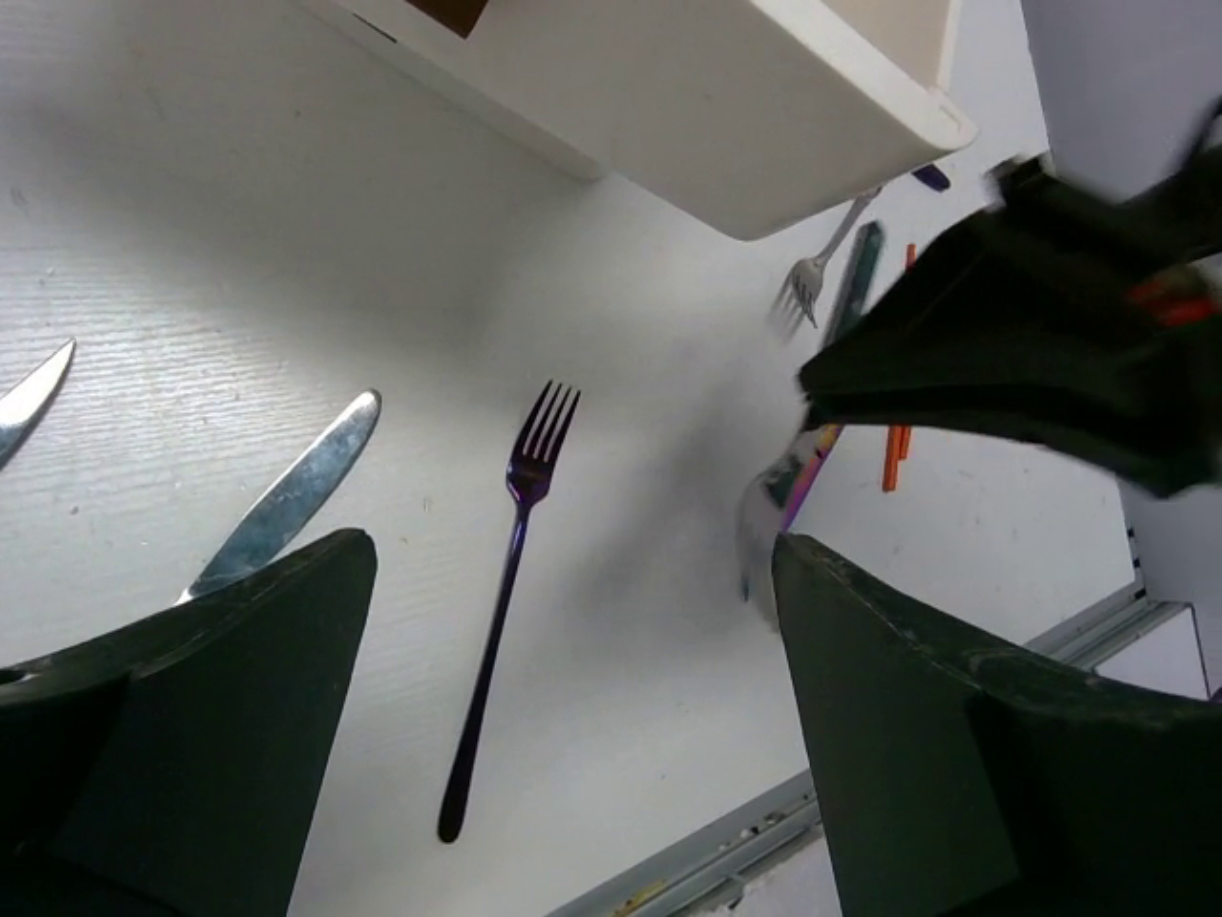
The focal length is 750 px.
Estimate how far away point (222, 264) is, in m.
0.305
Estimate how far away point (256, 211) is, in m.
0.314
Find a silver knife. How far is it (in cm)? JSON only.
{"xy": [312, 478], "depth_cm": 31.5}
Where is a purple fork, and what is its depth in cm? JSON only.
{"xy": [537, 449], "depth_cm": 37.0}
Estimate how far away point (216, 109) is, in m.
0.309
